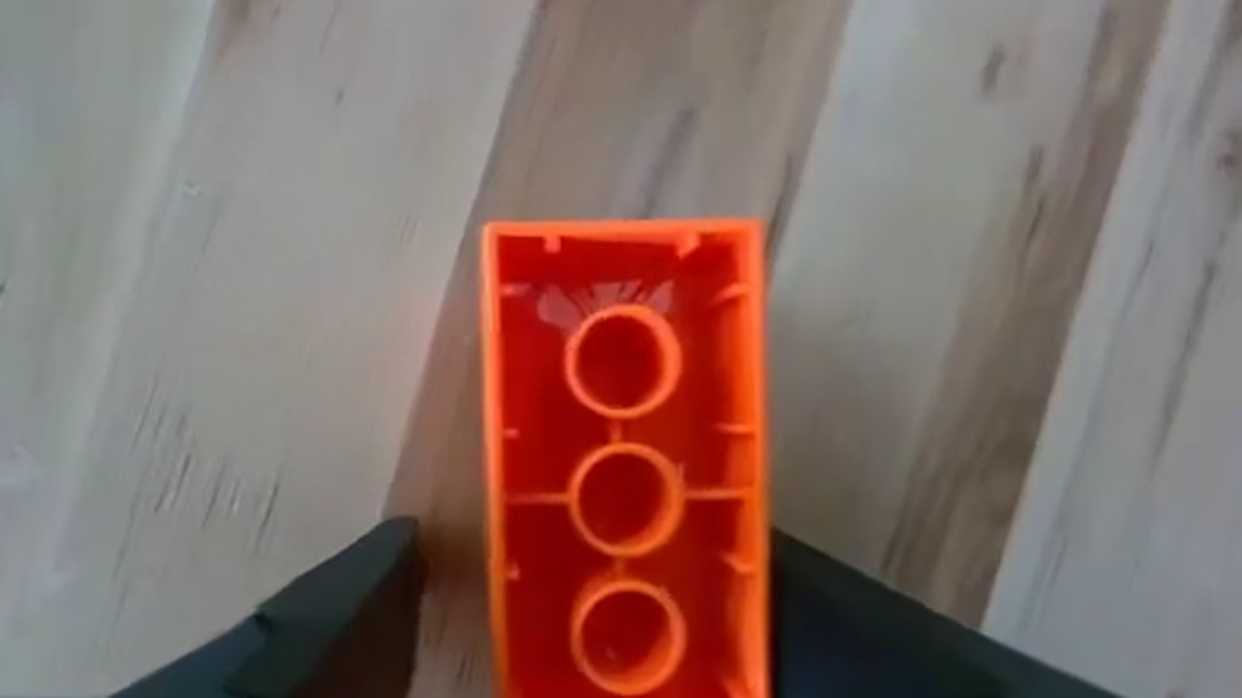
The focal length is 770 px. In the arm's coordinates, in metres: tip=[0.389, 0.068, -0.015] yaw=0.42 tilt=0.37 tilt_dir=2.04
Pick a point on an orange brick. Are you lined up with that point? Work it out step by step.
Orange brick: at (625, 493)
Spot straight below the gripper: (584, 557)
Error right in the picture ≈ 0.004 m
Error up in the picture ≈ 0.010 m
Picture right, in the arm's axes = (cos(yaw), sin(yaw)) = (cos(0.42), sin(0.42)) = (0.913, 0.408)
Picture up, in the arm's axes = (-sin(yaw), cos(yaw)) = (-0.408, 0.913)
Move = error right * picture right + error up * picture up = 0.004 * (0.913, 0.408) + 0.010 * (-0.408, 0.913) = (0.000, 0.011) m
Goal = tip + move = (0.389, 0.068) + (0.000, 0.011) = (0.389, 0.079) m
Distance to move = sqrt(0.000^2 + 0.011^2) = 0.011 m
Lined up (within 0.02 m)? 0.011 < 0.02, so yes
